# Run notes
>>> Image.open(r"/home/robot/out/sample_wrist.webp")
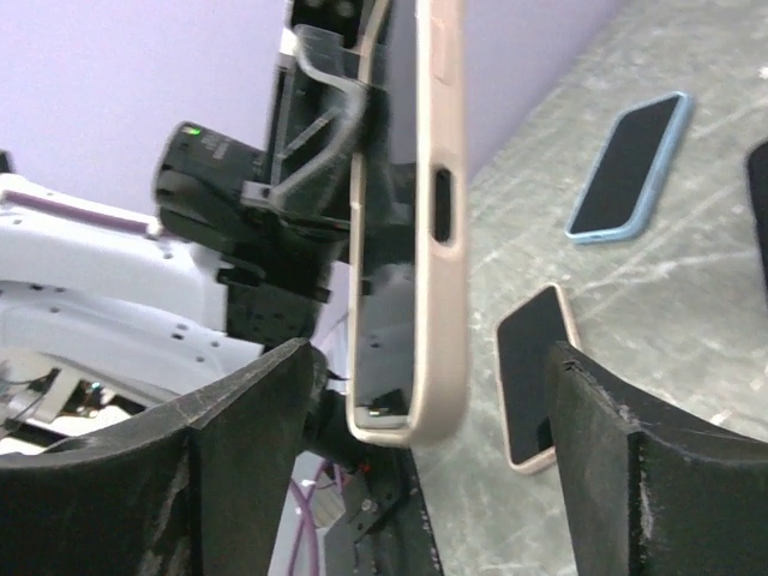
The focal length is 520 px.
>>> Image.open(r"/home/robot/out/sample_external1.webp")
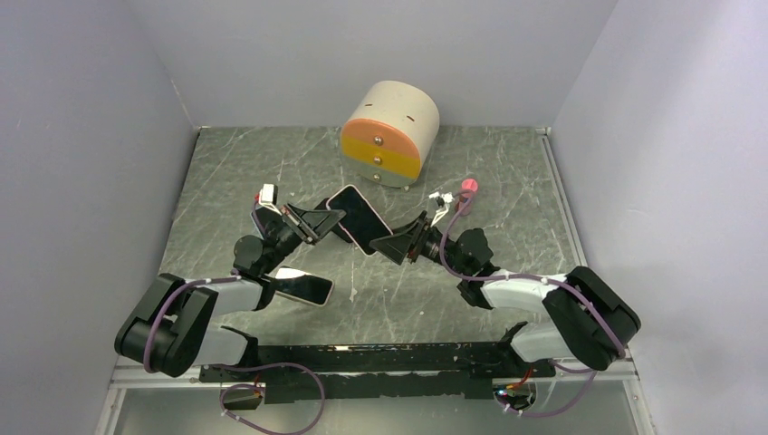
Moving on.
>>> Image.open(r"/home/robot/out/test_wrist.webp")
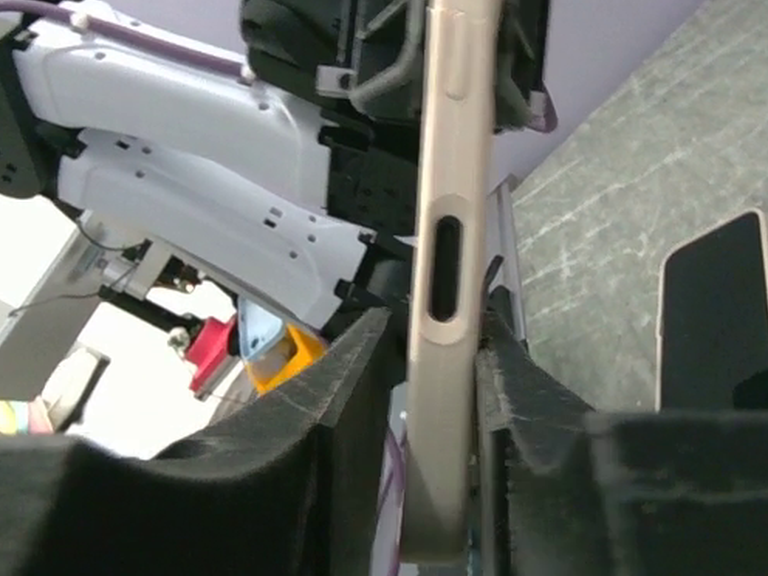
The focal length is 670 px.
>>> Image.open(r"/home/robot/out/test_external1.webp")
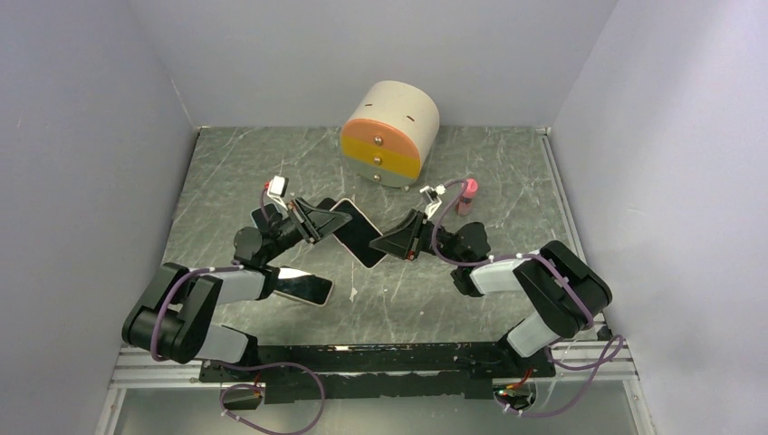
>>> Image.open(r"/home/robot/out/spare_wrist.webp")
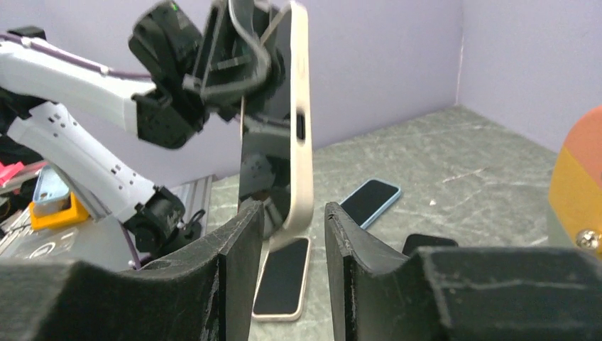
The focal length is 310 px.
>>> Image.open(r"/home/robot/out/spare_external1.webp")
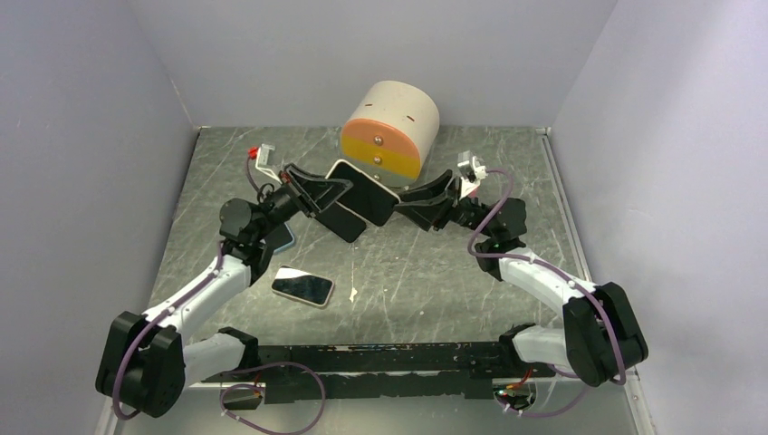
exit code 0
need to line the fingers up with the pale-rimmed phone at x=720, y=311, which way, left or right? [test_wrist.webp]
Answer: right
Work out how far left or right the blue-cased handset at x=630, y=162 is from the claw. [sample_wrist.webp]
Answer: right by 0.160 m
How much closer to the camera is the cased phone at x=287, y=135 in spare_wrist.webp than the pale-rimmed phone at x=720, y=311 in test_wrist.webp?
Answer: 0.211 m
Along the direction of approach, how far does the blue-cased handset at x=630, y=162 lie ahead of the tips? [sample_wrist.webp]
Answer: around 0.289 m
